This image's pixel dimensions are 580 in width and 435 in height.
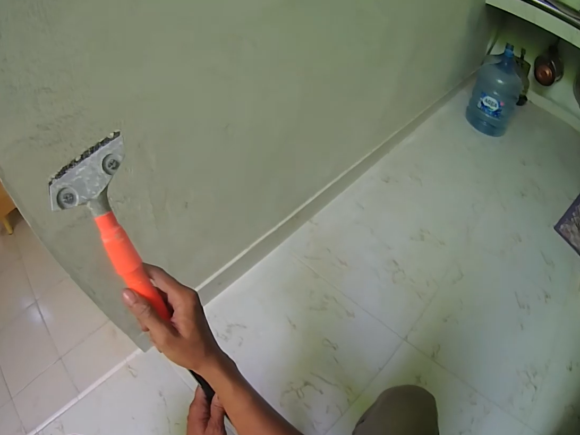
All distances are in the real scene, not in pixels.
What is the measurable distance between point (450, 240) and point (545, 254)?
19.02 inches

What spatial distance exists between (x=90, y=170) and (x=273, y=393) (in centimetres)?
68.6

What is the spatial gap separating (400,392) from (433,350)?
509 mm

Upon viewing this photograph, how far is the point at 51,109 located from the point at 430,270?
106.8cm

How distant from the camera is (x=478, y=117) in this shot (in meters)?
1.51

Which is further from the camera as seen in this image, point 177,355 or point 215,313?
point 215,313

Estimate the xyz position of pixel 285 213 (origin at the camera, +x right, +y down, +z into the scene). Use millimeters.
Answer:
(-13, -11, 998)

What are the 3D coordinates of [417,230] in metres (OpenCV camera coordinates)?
(0.454, 0.048, 1.106)

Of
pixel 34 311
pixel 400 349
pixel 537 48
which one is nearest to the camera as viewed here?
pixel 400 349

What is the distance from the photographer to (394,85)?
1.07m

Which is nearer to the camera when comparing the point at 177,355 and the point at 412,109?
the point at 177,355

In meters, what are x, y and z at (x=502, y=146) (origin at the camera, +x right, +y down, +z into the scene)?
(1.149, -0.383, 1.467)

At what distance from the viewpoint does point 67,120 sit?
0.35 m

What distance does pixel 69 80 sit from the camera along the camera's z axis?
32.2 centimetres

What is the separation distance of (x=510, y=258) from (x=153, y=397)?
1.26m

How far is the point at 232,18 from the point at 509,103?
165.1cm

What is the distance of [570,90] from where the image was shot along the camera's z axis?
1.69 meters

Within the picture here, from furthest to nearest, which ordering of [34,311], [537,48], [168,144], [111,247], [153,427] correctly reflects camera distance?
[537,48]
[34,311]
[153,427]
[168,144]
[111,247]

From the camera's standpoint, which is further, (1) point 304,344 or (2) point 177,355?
(1) point 304,344

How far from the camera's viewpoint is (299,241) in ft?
3.48

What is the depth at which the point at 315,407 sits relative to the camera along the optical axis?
2.342ft

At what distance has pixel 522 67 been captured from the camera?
178.4cm

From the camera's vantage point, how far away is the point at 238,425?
1.152 feet
